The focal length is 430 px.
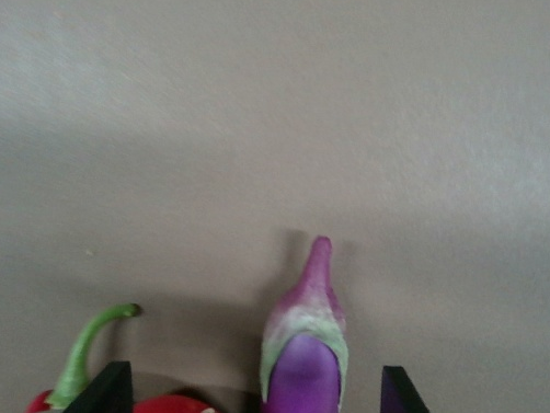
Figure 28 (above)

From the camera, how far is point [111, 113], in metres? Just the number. 0.192
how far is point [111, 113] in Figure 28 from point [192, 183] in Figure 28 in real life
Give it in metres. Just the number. 0.047
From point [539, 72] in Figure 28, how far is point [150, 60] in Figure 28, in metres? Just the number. 0.172
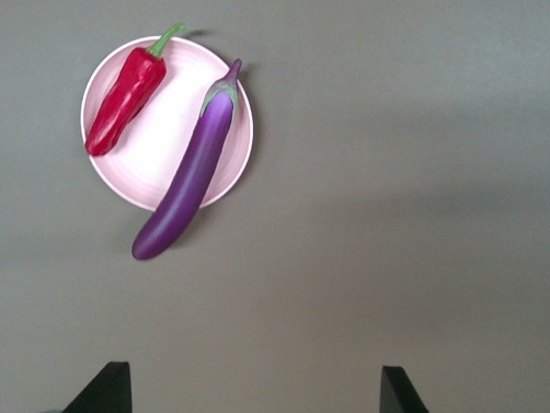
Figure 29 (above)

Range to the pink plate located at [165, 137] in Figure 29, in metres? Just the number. 0.517
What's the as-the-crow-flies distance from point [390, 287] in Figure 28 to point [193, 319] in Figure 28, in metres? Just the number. 0.095
